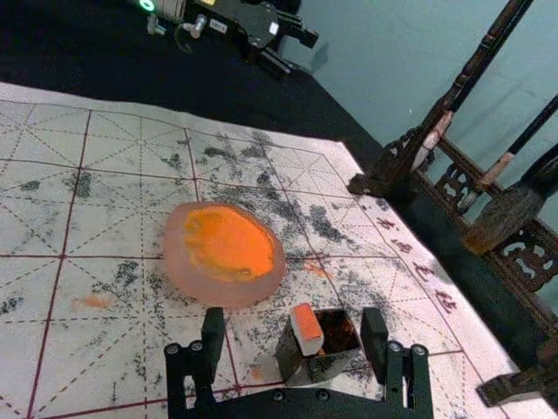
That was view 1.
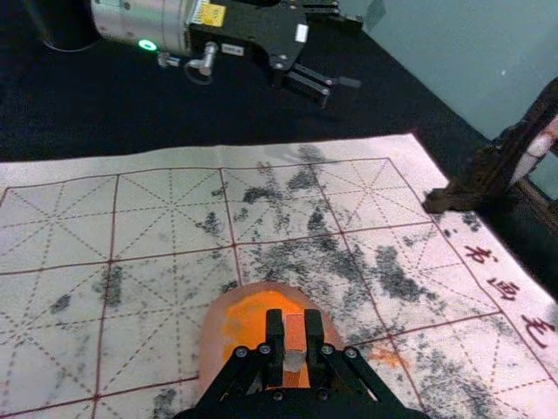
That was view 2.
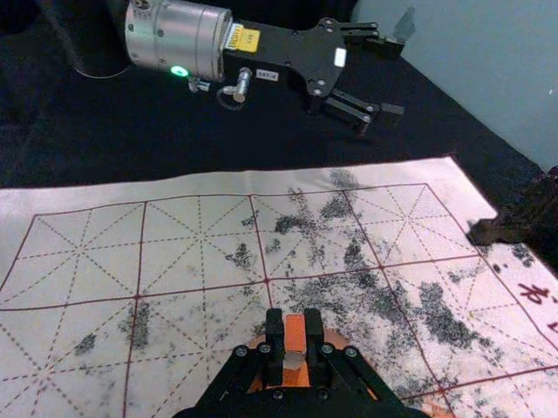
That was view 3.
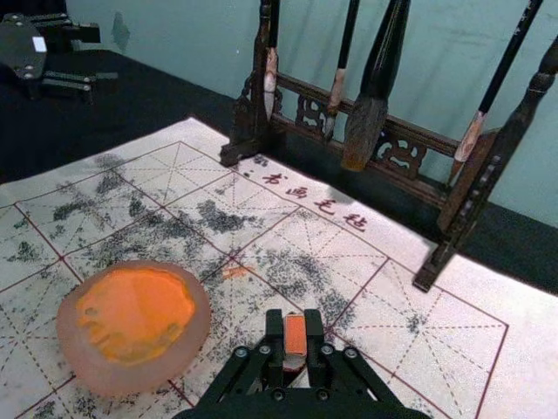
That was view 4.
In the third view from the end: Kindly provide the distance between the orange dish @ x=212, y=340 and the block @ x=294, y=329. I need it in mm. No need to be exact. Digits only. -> 95
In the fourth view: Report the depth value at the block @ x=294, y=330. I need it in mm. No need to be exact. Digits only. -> 155
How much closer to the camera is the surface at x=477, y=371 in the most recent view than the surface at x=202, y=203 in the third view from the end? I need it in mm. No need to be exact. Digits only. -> 88
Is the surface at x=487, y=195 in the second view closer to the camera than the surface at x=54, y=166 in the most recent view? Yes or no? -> yes
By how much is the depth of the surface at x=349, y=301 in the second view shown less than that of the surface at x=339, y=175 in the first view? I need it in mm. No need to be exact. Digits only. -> 192
